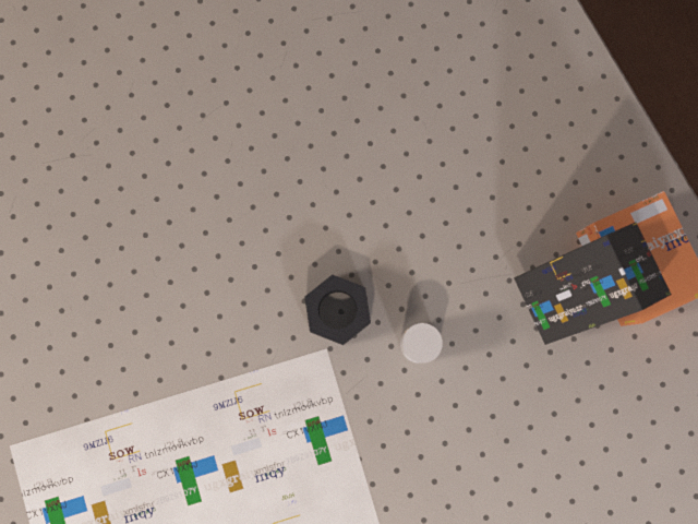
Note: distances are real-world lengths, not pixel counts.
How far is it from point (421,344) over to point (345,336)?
4.8cm.
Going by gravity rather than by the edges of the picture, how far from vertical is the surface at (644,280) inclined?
57°.
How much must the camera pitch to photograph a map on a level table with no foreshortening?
6°.
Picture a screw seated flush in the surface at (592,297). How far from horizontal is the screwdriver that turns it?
33°.
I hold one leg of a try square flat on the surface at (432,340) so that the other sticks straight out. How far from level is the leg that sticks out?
90°.
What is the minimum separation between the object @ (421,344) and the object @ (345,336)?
2.2cm.
